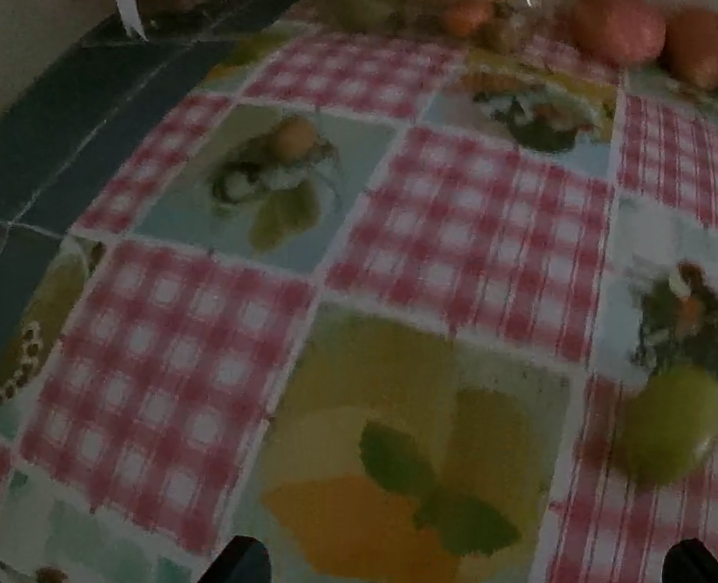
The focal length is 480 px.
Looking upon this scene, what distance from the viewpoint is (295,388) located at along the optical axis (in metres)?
0.192

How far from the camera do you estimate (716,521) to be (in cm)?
14.4

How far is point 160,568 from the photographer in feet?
0.508

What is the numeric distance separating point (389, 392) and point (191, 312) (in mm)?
101

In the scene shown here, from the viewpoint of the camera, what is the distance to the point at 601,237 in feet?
0.743

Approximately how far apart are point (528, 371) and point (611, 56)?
0.297 metres

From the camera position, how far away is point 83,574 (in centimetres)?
15.4

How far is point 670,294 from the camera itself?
207 millimetres

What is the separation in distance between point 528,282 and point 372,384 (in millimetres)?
87

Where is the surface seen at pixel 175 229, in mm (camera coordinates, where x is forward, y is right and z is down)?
(245, -99, -37)

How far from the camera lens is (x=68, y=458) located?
18.2 cm

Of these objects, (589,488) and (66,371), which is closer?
(589,488)

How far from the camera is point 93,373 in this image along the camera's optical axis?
204 millimetres

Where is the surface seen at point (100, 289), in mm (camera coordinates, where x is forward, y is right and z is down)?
(229, -139, -9)

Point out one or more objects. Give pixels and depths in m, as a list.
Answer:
- green fruit [670, 425]: 0.140 m

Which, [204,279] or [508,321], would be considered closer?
[508,321]

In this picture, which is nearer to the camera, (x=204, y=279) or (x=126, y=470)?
(x=126, y=470)

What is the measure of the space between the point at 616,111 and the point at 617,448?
0.791 feet
